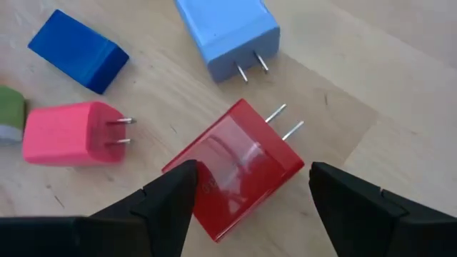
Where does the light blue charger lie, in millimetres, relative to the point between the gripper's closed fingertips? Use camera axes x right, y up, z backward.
(-9, 71, -9)
